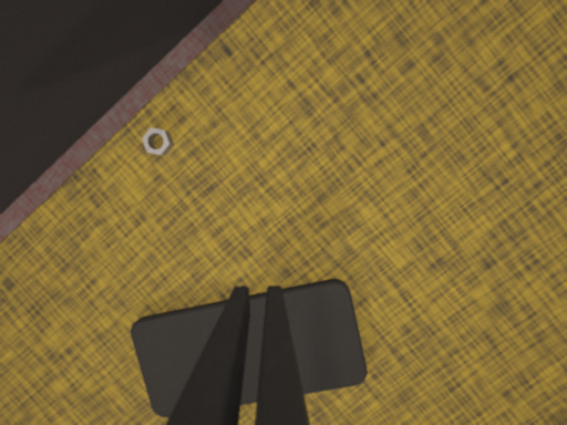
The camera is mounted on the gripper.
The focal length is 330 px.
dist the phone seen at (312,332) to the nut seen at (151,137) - 168 mm
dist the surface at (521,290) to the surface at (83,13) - 704 mm
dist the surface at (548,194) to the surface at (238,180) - 199 mm
